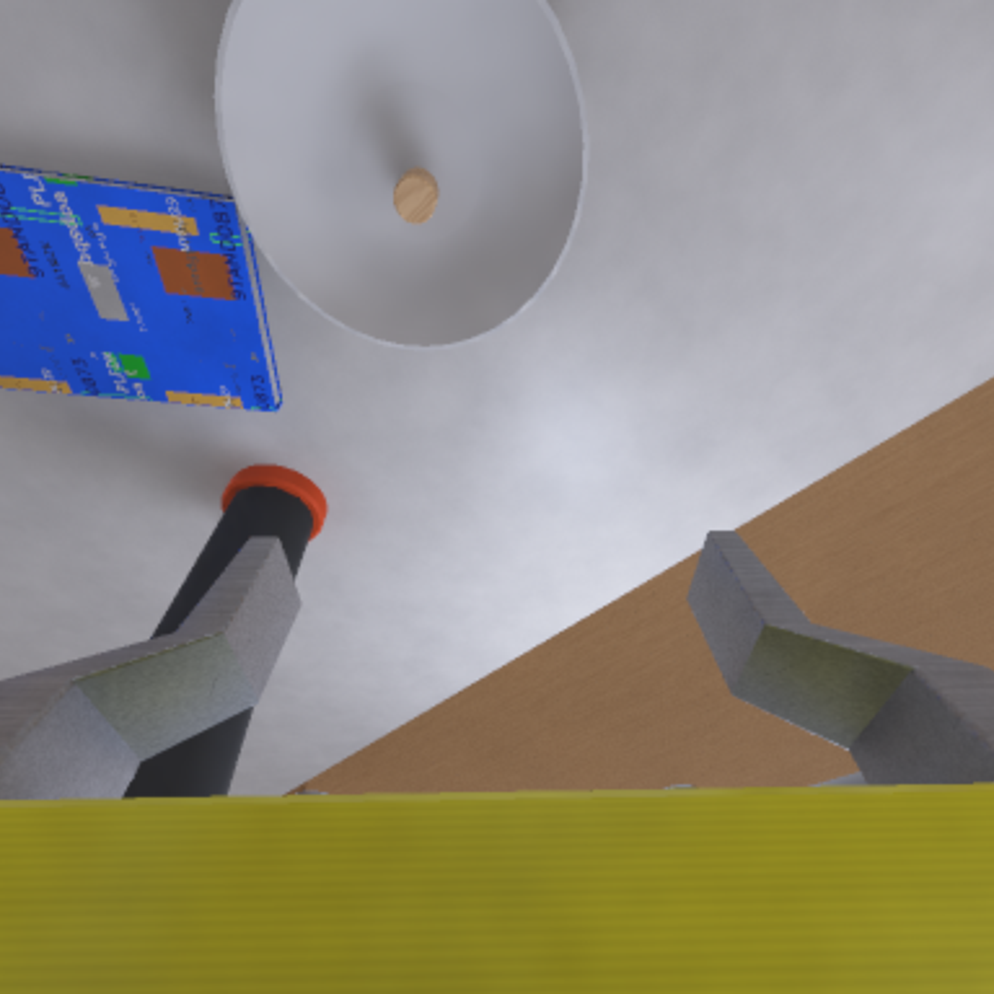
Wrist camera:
Estimate how far the cylinder sits to the left or right of the gripper tips.
a) 1.6 in right
b) 1.6 in left
b) 1.6 in left
What lateral offset do the fingertips have to make up to be aligned with the bowl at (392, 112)?
a) 2.1 in left
b) 2.1 in right
a) 2.1 in left
would 6 in of forward travel leave the gripper short of the surface at (459, 262)
a) Yes
b) No
a) Yes
left or right of the gripper, the book?
a) left
b) right
a) left
Are your fingers closer to the surface at (591, 254) or the surface at (161, 386)?
a) the surface at (591, 254)
b) the surface at (161, 386)
a) the surface at (591, 254)
Is the gripper more to the left than the surface at (459, 262) is?
a) No
b) Yes
a) No
In gripper-forward terms, how far away is the book from the tips?
a) 10.2 in
b) 16.7 in
c) 27.3 in
a) 10.2 in
